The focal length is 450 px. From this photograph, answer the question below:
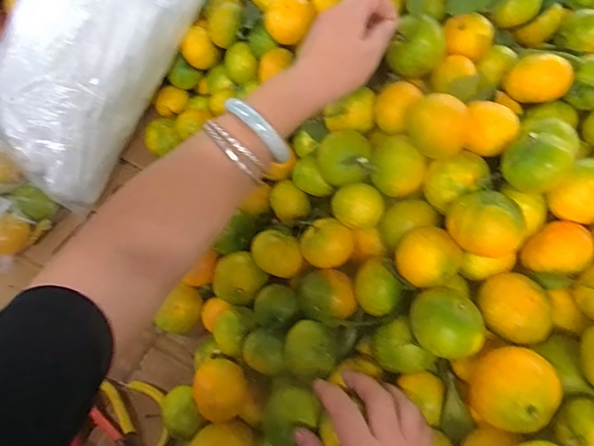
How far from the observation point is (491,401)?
328mm

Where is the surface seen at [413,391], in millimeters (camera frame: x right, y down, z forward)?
(100, 145, 384)

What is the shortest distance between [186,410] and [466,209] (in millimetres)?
323

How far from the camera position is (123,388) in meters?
0.485

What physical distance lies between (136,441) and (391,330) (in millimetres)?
294

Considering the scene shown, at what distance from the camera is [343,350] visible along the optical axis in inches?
16.61

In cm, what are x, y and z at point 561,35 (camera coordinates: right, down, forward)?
(29.8, -21.1, 50.3)

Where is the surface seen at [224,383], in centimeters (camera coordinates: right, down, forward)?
(-6.8, 15.0, 41.8)

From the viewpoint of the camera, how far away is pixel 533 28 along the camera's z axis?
0.504 metres

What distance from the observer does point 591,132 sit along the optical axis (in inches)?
17.00

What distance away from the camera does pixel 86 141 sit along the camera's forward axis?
0.559m

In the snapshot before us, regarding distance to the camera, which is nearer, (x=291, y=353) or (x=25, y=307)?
(x=25, y=307)

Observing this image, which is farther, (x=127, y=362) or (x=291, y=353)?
(x=127, y=362)

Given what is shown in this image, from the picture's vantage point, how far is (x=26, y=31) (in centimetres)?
49.6

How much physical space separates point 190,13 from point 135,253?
405 millimetres

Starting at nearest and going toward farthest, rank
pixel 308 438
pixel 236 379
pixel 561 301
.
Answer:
1. pixel 308 438
2. pixel 561 301
3. pixel 236 379

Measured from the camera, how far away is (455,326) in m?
0.347

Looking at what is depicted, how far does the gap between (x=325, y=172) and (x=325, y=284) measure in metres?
0.109

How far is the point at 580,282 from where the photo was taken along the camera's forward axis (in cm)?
37.5

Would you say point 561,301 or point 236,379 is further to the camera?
point 236,379

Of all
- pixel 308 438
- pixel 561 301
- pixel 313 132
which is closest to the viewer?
pixel 308 438

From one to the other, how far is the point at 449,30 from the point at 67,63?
42.2 centimetres

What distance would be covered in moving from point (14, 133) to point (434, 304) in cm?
50.4
